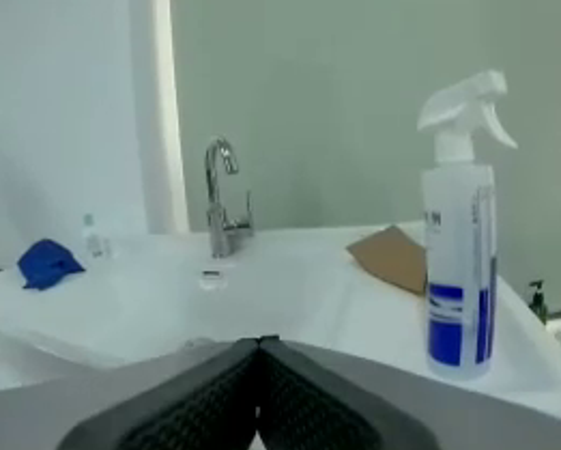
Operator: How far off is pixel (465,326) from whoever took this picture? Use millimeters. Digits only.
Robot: 246
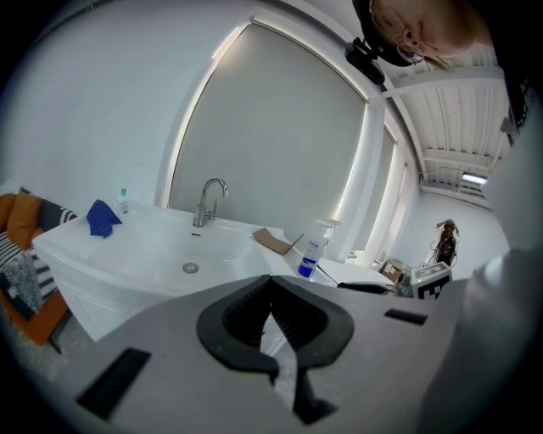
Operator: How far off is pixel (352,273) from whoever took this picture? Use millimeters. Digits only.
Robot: 1035
